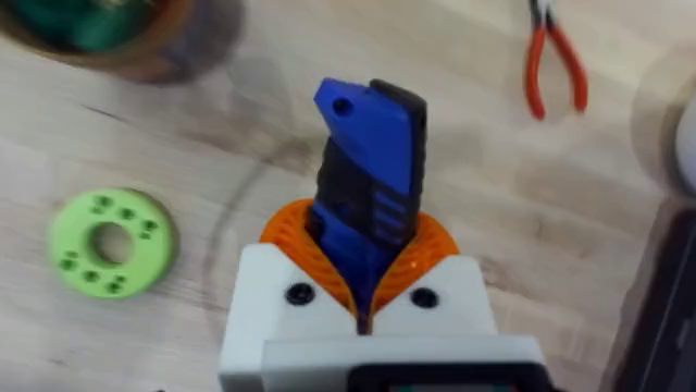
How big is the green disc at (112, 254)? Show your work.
Actual size: about 8.7 cm
Edges: (112, 190), (112, 297)
Size in the image = 297 - 190 = 107 px
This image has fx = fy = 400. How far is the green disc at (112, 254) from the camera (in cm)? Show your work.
Depth = focal length * actual size / size in the image = 400 * 8.7 / 107 = 32.5 cm
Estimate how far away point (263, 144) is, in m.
0.35
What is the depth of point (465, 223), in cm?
38.3
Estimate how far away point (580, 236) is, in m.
0.40
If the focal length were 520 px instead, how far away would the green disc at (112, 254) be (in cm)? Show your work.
Depth = focal length * actual size / size in the image = 520 * 8.7 / 107 = 42.3 cm
